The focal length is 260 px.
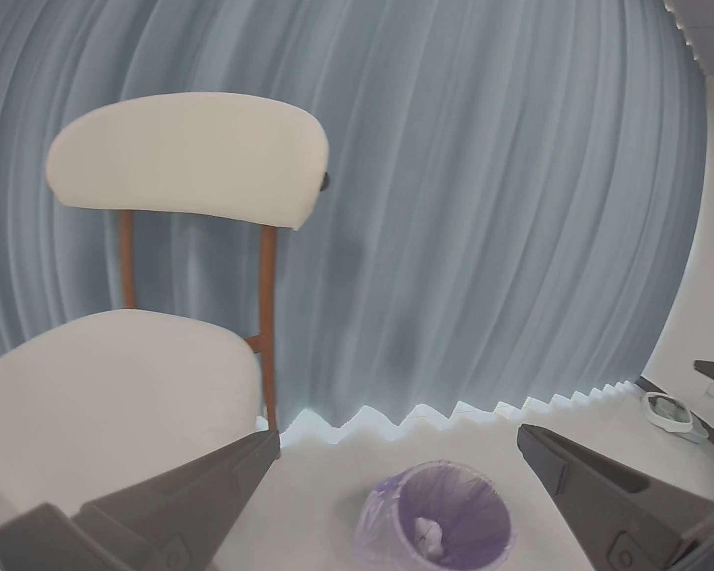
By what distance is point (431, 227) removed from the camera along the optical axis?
2.015 ft

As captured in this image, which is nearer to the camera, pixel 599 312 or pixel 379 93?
pixel 379 93

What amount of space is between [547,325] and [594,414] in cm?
72.7

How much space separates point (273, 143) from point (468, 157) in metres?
0.451

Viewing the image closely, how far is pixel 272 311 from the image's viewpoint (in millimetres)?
463

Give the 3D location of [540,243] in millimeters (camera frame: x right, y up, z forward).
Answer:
(548, 139, 651)

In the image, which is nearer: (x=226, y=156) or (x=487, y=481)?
(x=226, y=156)

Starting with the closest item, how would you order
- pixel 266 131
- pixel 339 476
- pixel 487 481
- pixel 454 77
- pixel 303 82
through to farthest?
pixel 266 131 → pixel 487 481 → pixel 303 82 → pixel 454 77 → pixel 339 476

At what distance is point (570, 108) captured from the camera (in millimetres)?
511

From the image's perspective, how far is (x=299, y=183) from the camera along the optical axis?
30.0cm

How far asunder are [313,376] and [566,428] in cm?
109.4

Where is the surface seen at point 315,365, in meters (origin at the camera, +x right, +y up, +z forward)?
(-0.118, -0.219, 0.686)

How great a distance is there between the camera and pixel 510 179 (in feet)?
2.002

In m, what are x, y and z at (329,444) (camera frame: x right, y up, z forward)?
(-0.093, -0.473, 0.685)

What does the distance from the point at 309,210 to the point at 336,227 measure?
0.277m

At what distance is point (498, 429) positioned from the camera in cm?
79.3

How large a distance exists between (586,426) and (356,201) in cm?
136.0

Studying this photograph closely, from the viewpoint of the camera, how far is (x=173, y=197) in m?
0.320

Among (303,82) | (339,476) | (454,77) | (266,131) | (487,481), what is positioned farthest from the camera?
(339,476)

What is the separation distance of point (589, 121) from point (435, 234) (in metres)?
0.664

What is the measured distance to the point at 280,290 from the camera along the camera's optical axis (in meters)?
0.532

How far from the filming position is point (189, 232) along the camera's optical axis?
0.457 meters

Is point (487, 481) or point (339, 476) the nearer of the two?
point (487, 481)
